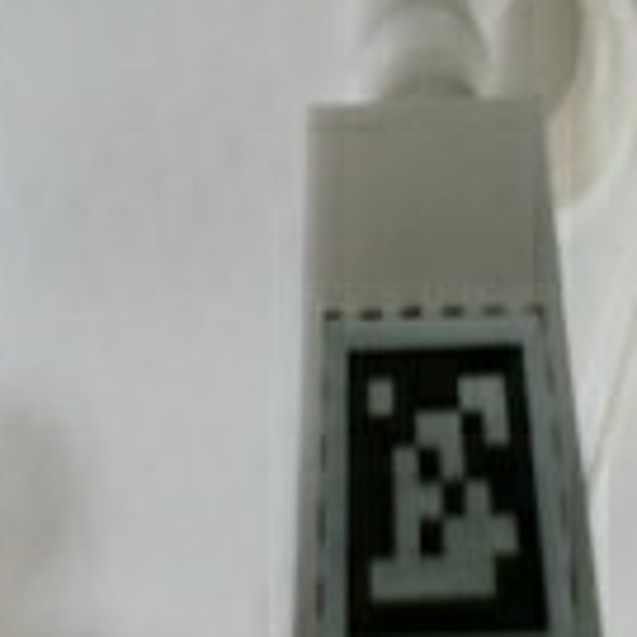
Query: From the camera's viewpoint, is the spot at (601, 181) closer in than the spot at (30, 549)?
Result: Yes
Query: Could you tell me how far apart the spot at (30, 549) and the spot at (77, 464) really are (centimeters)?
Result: 1.9
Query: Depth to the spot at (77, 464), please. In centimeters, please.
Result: 18.2
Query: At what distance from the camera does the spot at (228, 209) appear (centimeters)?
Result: 16.6
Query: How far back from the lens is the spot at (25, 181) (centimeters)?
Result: 16.6
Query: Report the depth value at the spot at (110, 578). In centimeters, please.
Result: 18.9
